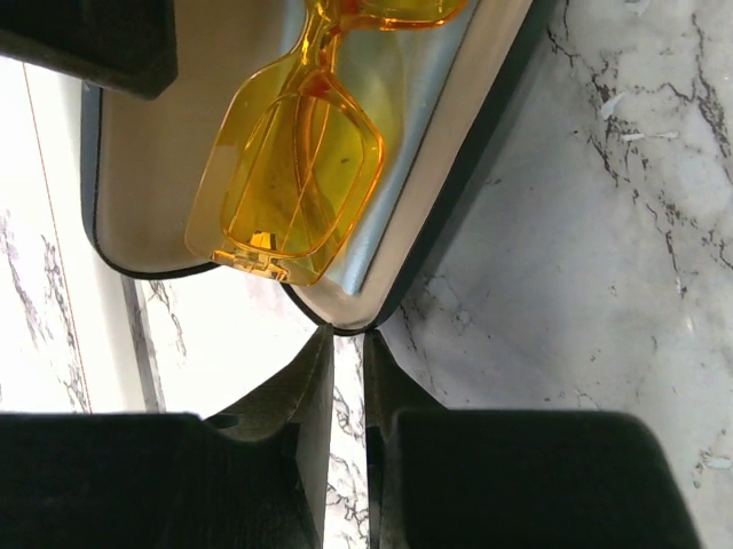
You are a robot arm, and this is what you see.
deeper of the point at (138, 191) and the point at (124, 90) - the point at (138, 191)
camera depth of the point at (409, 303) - 6 inches
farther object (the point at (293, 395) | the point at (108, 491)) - the point at (293, 395)
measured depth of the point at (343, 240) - 6 inches
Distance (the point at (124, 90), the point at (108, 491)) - 4 inches
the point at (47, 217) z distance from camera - 11 inches
